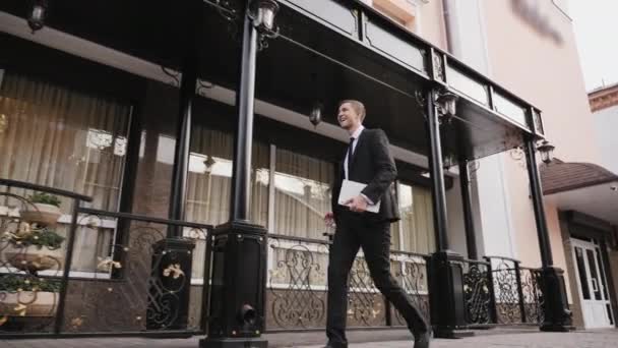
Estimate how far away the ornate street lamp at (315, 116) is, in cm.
685.9
